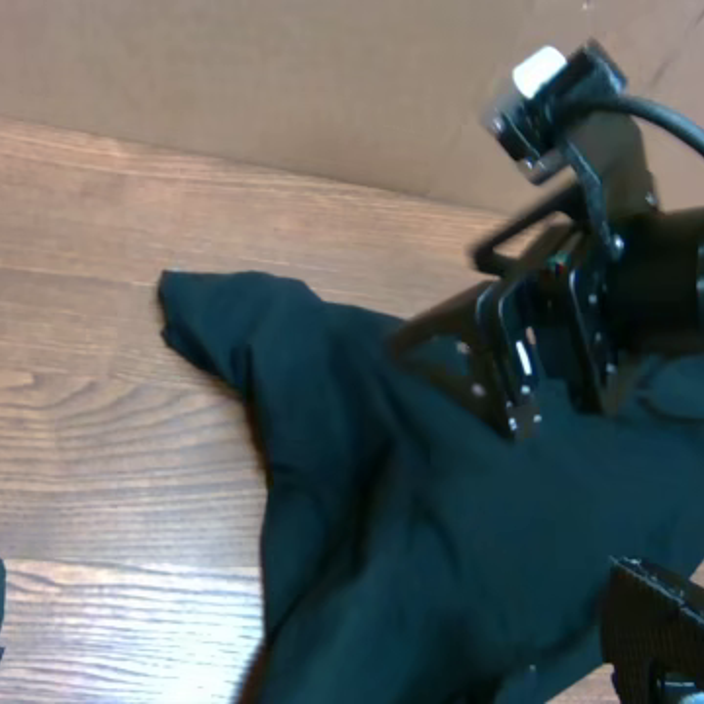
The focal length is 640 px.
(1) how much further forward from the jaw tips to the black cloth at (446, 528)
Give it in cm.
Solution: 26.5
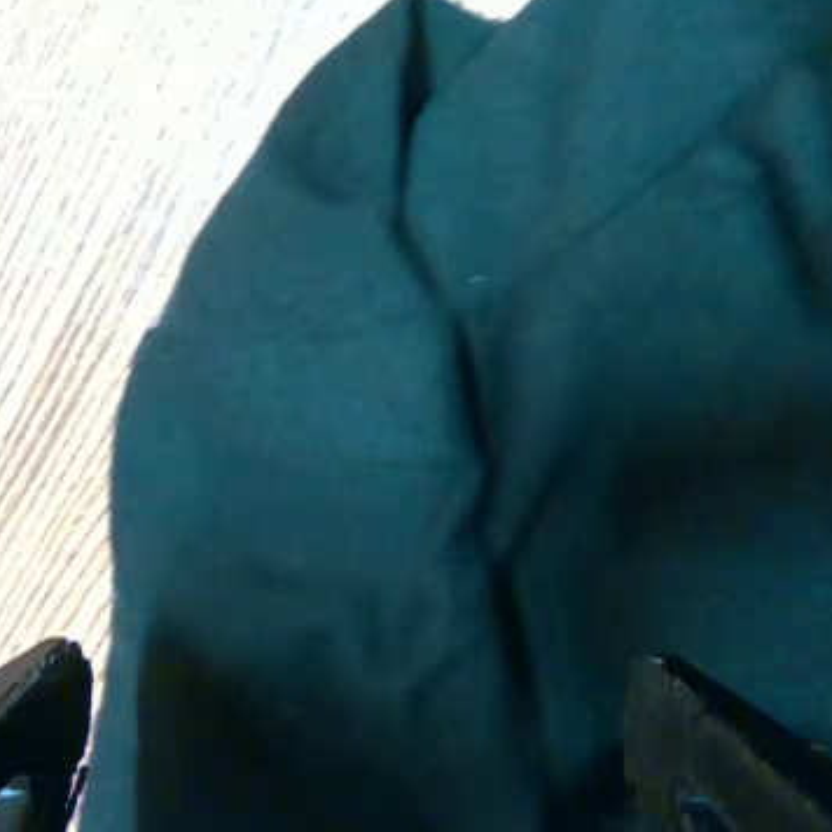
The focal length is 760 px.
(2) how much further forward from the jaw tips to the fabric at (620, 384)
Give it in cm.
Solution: 3.6
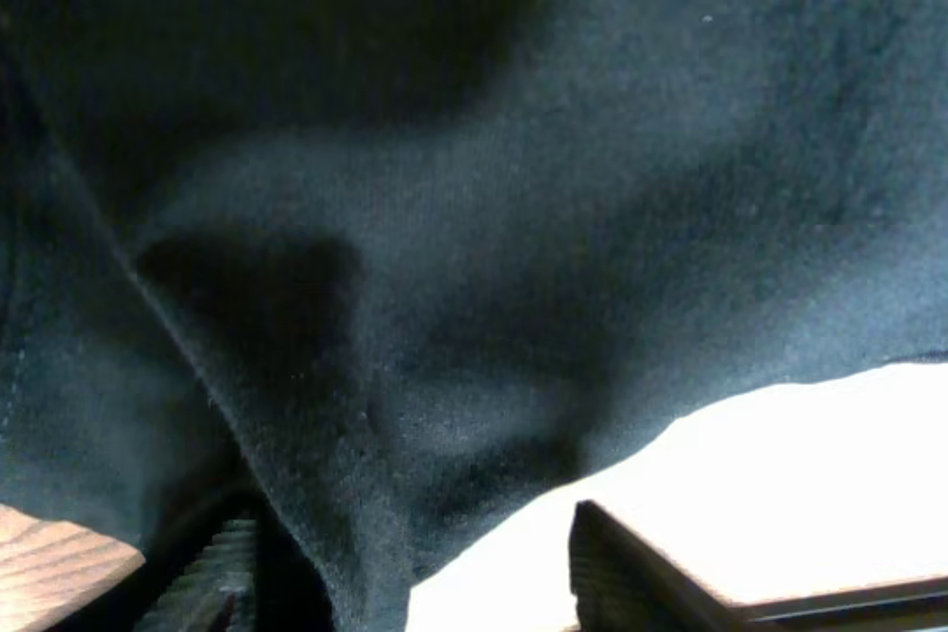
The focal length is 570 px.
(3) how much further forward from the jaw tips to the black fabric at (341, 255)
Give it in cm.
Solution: 0.7
